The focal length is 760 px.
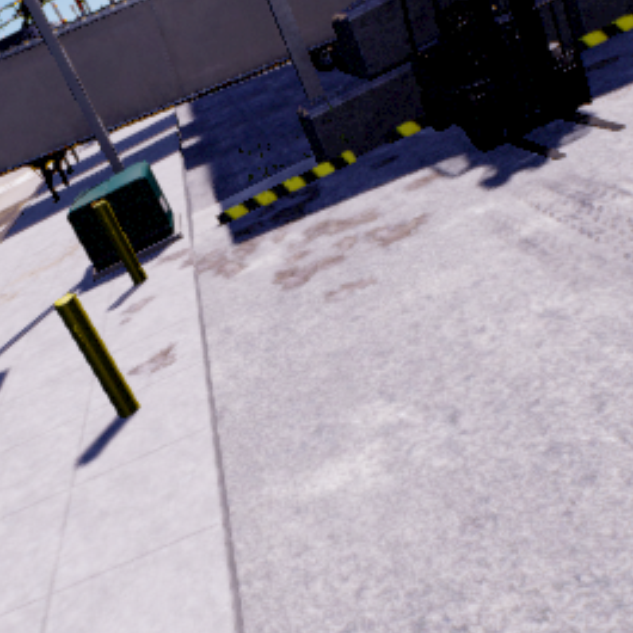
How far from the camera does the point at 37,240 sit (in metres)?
16.4

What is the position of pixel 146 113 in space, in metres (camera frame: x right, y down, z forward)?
(-4.52, -5.31, 19.70)

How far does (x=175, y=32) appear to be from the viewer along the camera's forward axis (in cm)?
1918

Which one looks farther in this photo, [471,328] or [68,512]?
[471,328]

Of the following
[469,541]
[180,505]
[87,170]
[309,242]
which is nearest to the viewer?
[469,541]

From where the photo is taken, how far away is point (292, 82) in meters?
26.3

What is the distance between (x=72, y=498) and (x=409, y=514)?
108 inches

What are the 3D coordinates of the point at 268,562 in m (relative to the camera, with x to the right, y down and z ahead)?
(-0.30, 1.45, 4.48)

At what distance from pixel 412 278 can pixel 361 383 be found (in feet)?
5.38

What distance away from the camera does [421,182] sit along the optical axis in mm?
9461

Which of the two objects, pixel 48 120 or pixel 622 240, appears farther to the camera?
pixel 48 120

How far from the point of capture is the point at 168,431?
19.9ft

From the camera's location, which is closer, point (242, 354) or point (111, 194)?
point (242, 354)

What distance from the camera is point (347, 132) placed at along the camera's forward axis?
11.7 m

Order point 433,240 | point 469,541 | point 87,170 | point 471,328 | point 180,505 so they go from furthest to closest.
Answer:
point 87,170 → point 433,240 → point 471,328 → point 180,505 → point 469,541

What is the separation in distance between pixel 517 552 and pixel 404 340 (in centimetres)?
252

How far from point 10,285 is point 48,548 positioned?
9292 millimetres

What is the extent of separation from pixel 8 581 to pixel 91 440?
1.64 meters

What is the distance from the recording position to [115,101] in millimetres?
19450

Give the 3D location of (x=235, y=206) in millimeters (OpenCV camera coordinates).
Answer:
(-1288, -1652, 11552)

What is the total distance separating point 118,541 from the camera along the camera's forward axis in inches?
196

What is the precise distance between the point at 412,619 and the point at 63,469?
354 centimetres

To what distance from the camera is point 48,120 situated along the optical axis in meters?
19.3
